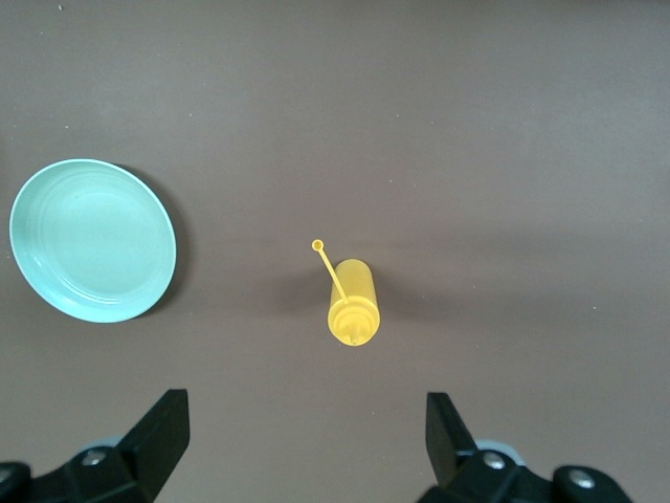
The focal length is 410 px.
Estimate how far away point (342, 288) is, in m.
0.39
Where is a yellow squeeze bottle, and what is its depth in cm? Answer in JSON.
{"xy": [354, 319], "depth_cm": 35.5}
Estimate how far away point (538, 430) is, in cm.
54.5
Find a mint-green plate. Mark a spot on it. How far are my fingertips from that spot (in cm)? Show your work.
Where the fingertips would meet: at (310, 400), depth ≈ 16.4 cm
Mint-green plate: at (91, 235), depth ≈ 49.5 cm
Forward = object depth - fingertip depth = 49.5 - 16.4 = 33.1 cm
Right of the fingertips ≈ -29.2 cm
Down from the fingertips ≈ -8.2 cm
Straight-line distance = √(forward² + right² + down²) = √(33.1² + (-29.2)² + (-8.2)²) = 44.9 cm
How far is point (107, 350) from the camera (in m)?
0.54
